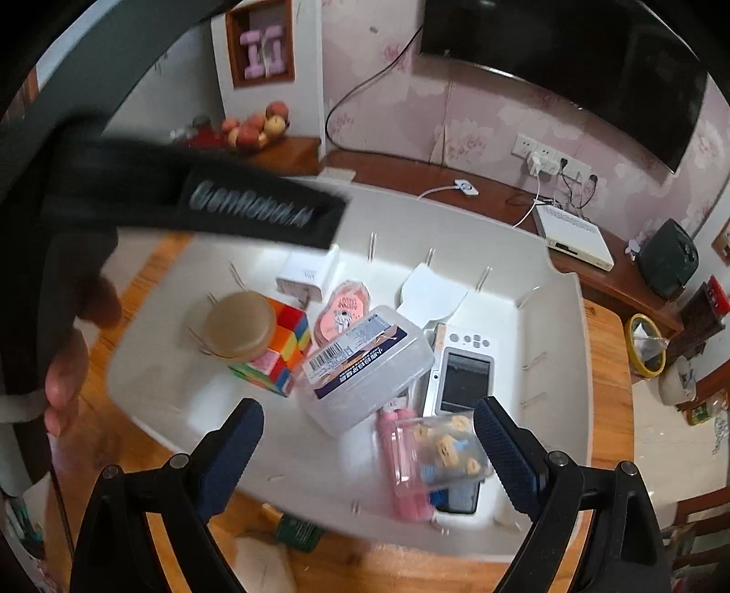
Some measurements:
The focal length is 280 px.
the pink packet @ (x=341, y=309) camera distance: 23.8 cm
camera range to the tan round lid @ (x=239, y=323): 16.6 cm
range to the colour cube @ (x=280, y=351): 17.7 cm
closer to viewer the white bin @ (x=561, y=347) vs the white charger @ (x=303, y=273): the white bin
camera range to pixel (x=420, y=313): 23.9 cm
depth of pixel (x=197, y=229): 5.2 cm
